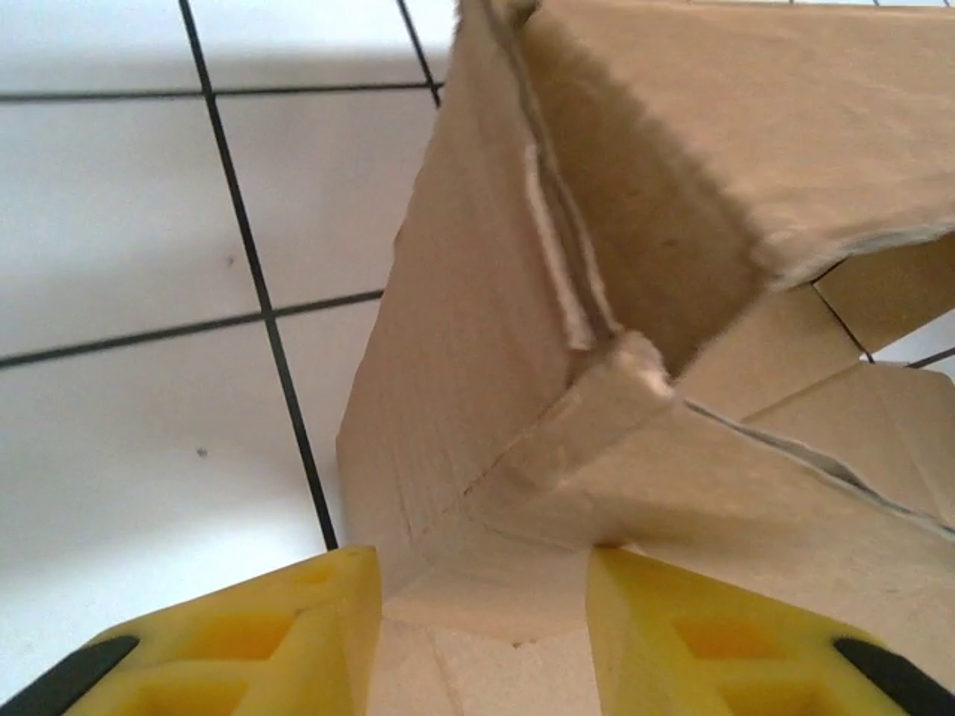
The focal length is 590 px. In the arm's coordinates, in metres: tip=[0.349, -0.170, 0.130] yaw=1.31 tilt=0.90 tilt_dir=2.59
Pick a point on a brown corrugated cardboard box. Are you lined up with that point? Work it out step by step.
Brown corrugated cardboard box: pixel (612, 358)
Going straight down, the gripper lands at: (456, 579)
Gap right in the picture ≈ -0.005 m, ignoring height (the point only appears right of the landing spot because of the viewpoint)
Gap up in the picture ≈ 0.018 m
Picture right, in the arm's axes = (cos(yaw), sin(yaw)) = (cos(1.31), sin(1.31)) = (0.258, 0.966)
Picture up, in the arm's axes = (-sin(yaw), cos(yaw)) = (-0.966, 0.258)
Move = gap right * picture right + gap up * picture up = -0.005 * (0.258, 0.966) + 0.018 * (-0.966, 0.258) = (-0.019, 0.000) m
New position = tip + move = (0.349, -0.170) + (-0.019, 0.000) = (0.330, -0.170) m
Length of the move = sqrt((-0.019)^2 + 0.000^2) = 0.019 m
Lined up (within 0.02 m)? 0.019 < 0.02, so yes
